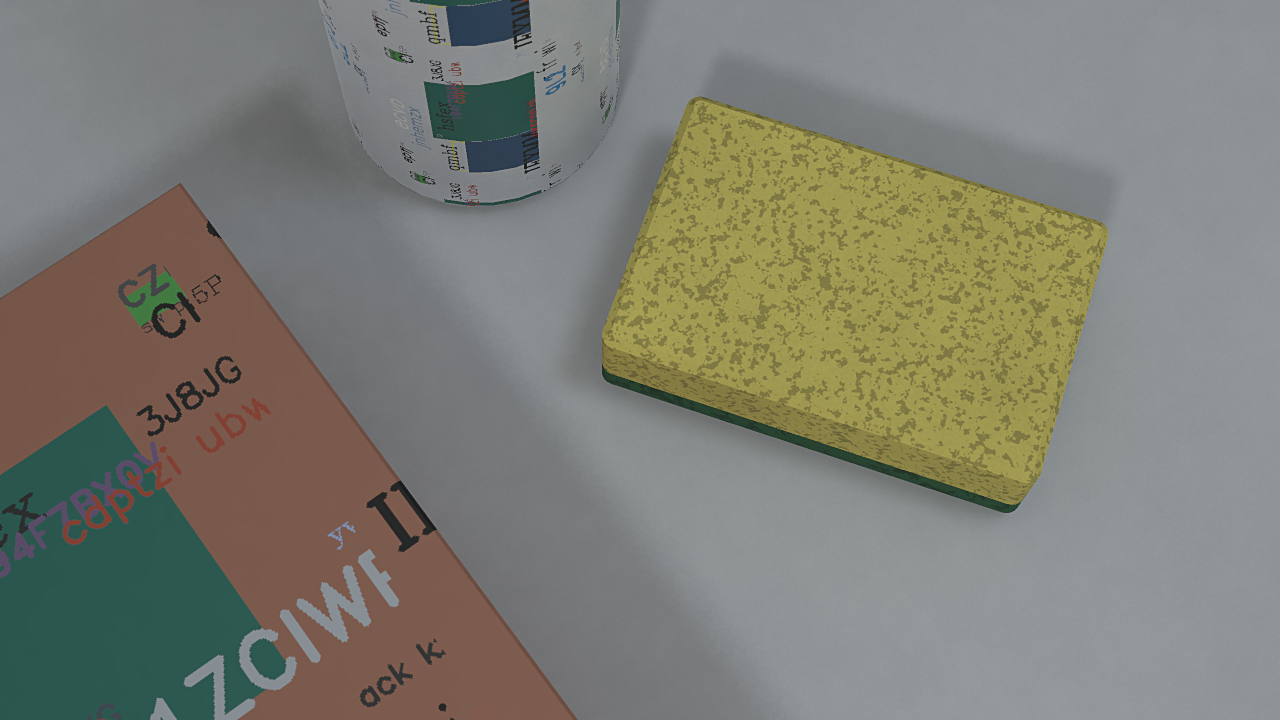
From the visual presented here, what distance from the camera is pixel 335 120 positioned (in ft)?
1.617

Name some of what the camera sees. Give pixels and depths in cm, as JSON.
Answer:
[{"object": "sponge", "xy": [854, 304], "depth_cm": 45.0}]

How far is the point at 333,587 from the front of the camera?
0.398 meters

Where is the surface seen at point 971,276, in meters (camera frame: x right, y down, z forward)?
(0.074, -0.019, 0.453)

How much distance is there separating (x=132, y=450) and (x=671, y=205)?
0.131 m

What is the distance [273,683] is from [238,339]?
0.233ft

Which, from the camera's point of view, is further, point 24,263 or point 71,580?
point 24,263

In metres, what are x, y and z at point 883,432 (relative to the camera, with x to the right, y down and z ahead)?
(0.053, 0.016, 0.441)

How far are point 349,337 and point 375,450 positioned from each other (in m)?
0.072

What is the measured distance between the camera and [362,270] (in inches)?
18.89

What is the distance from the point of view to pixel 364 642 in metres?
0.394

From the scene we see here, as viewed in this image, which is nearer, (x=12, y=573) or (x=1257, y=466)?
(x=12, y=573)

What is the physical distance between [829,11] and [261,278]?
0.154m

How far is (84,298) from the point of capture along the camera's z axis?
417 millimetres

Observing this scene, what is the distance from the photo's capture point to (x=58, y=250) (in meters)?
0.480

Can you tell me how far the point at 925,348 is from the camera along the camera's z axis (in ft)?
1.466

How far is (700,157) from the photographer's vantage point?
46.1 cm

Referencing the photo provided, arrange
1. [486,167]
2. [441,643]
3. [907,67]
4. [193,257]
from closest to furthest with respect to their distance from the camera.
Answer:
1. [441,643]
2. [193,257]
3. [486,167]
4. [907,67]
